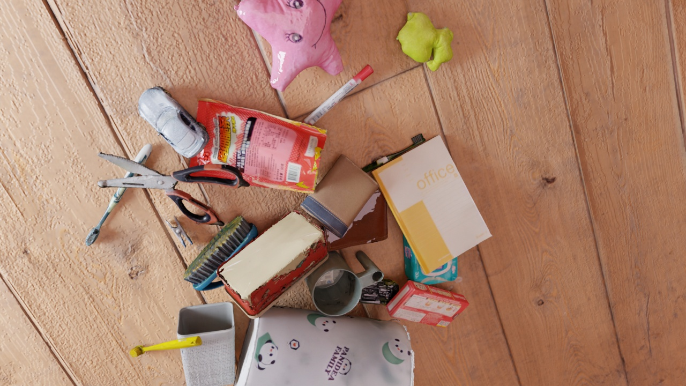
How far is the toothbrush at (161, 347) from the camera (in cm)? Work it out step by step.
Edges: (129, 353), (201, 339)
Physical span across the line of sight ≈ 11.6 cm
Span in the image = √((201 - 129)² + (353 - 339)²) = 73 px
Focal length ≈ 490 px
Depth = focal length · physical span / span in the image = 490 · 11.6 / 73 = 77.9 cm
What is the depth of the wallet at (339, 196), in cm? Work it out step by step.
Edges: (361, 169), (320, 222)
Physical span across the line of sight ≈ 11.3 cm
Span in the image = √((361 - 320)² + (222 - 169)²) = 67 px
Depth = focal length · physical span / span in the image = 490 · 11.3 / 67 = 82.6 cm
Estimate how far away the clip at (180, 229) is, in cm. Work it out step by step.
Edges: (167, 220), (185, 247)
Physical span across the line of sight ≈ 5.3 cm
Span in the image = √((185 - 167)² + (247 - 220)²) = 32 px
Depth = focal length · physical span / span in the image = 490 · 5.3 / 32 = 81.2 cm
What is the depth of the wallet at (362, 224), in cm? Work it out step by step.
Edges: (329, 249), (386, 202)
Physical span across the line of sight ≈ 13.0 cm
Span in the image = √((386 - 329)² + (249 - 202)²) = 74 px
Depth = focal length · physical span / span in the image = 490 · 13.0 / 74 = 86.1 cm
